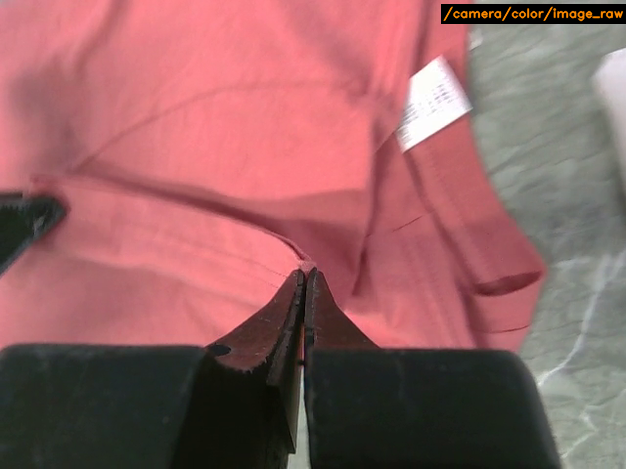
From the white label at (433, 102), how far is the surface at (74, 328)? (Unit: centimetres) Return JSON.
{"estimate_cm": 30.3}
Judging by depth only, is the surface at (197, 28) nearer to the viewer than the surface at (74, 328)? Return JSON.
{"estimate": true}
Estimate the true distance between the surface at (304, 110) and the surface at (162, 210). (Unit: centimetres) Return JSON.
{"estimate_cm": 10.4}
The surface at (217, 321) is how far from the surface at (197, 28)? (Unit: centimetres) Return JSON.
{"estimate_cm": 16.3}
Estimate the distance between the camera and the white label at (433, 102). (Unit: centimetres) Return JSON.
{"estimate_cm": 16.2}
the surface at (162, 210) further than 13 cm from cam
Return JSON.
{"estimate": true}
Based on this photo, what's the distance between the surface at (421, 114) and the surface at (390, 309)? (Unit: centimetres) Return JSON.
{"estimate_cm": 9.0}
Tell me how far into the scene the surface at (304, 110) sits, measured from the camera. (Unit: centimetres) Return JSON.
{"estimate_cm": 17.2}
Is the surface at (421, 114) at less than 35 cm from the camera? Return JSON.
{"estimate": true}
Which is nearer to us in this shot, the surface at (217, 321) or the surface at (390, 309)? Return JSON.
{"estimate": "surface at (390, 309)"}
